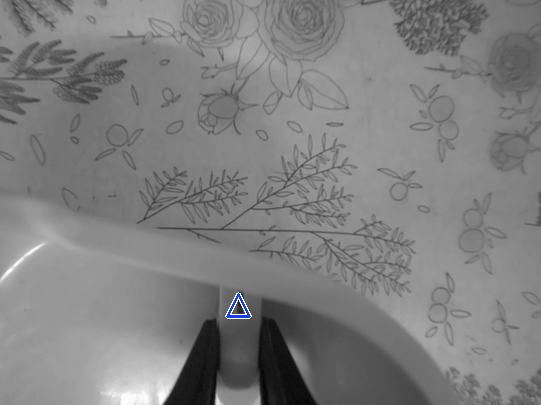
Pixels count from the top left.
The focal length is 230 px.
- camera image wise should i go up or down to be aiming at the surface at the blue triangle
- Up, as the camera sees it.
